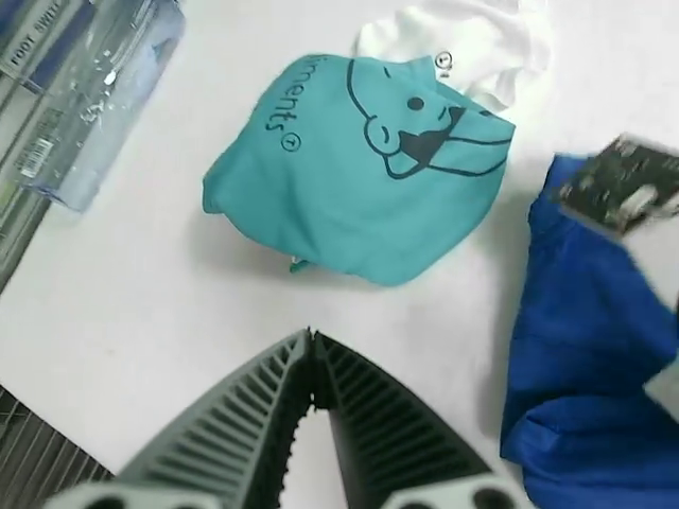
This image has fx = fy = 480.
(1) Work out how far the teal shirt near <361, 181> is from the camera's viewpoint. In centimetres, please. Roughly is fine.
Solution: 29 centimetres.
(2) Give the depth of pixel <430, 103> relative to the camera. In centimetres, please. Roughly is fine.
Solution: 30 centimetres.
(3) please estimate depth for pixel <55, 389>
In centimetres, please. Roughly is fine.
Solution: 38 centimetres.
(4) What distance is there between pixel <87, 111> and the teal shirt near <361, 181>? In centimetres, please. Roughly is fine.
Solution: 28 centimetres.
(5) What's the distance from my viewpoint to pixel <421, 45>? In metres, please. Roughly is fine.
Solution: 0.35 metres.
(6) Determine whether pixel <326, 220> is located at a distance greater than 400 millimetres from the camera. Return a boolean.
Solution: False
